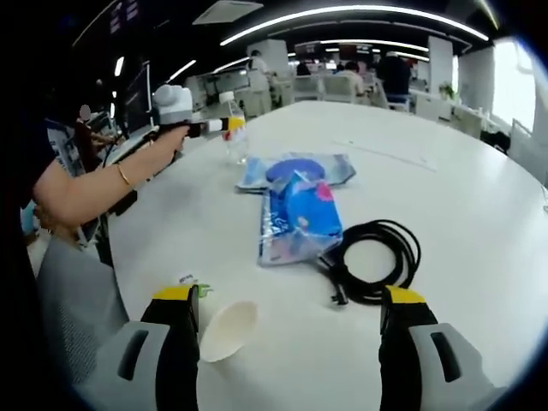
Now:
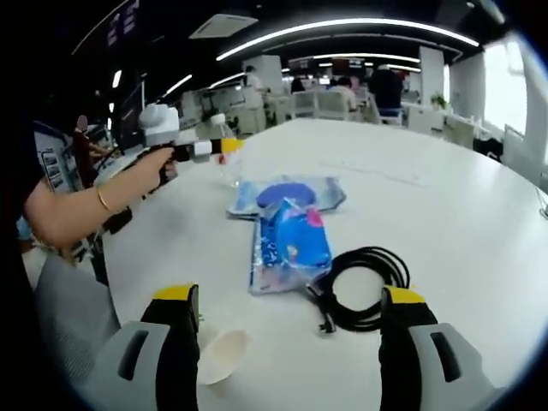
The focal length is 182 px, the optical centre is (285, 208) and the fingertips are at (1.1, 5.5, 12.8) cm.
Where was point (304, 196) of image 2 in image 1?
[314, 171]
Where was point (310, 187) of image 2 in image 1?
[319, 164]
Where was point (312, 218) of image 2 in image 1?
[322, 192]
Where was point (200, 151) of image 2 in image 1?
[213, 128]
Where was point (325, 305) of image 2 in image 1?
[337, 276]
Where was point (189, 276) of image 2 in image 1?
[196, 250]
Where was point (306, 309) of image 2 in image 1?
[317, 281]
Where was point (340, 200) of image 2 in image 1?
[349, 175]
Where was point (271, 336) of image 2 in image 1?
[281, 308]
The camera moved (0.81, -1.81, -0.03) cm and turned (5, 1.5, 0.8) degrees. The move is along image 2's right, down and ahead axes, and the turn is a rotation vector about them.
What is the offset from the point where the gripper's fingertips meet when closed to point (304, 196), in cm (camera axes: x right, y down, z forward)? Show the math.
Match in image 1: (314, 171)
Lens distortion: small
Without the rotation = (314, 171) rotated by (-5, -1.5, -0.8) degrees = (308, 187)
Shift in y = 187 - 196 = -9 px, too small to triangulate
Depth: about 33.5 cm
Right of the camera = (x - centre x) * depth / focal length = (304 - 285) * 33.5 / 182 = 3.5 cm
Down from the camera = (y - centre y) * depth / focal length = (196 - 208) * 33.5 / 182 = -2.2 cm
From the fingertips = (right, down, depth) - fingertips = (3.5, -2.2, 33.5) - (1.1, 5.5, 12.8) = (2.4, -7.7, 20.7) cm
Would closing now pinch that exact spot? no
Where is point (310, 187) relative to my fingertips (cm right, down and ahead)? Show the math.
Match in image 1: (319, 164)
Lens distortion: small
Without the rotation = (319, 164) rotated by (-5, -1.5, -0.8) degrees = (313, 180)
Shift in y = 180 - 187 = -7 px, too small to triangulate
Depth: about 35.5 cm
Right of the camera = (x - centre x) * depth / focal length = (310 - 285) * 35.5 / 182 = 4.9 cm
Down from the camera = (y - centre y) * depth / focal length = (187 - 208) * 35.5 / 182 = -4.1 cm
From the fingertips = (right, down, depth) - fingertips = (4.9, -4.1, 35.5) - (1.1, 5.5, 12.8) = (3.8, -9.6, 22.7) cm
Would closing now pinch that exact spot? no
